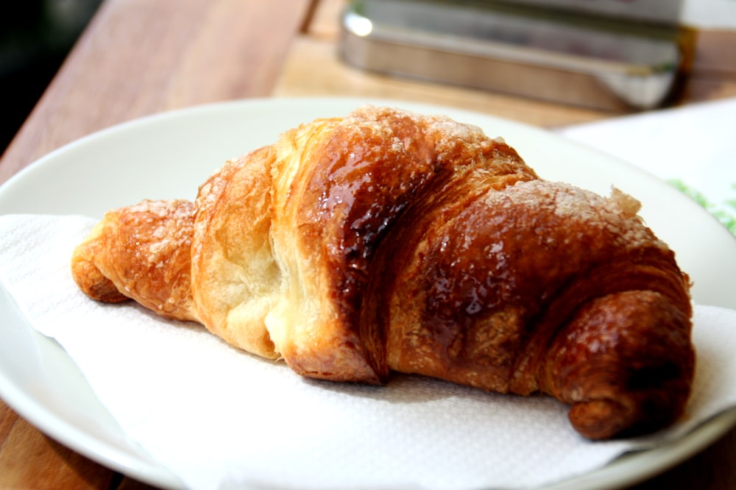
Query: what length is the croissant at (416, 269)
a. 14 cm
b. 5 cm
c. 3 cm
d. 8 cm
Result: a
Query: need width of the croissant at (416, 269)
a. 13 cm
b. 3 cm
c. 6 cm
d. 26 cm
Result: c
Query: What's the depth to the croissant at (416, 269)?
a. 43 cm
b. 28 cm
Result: b
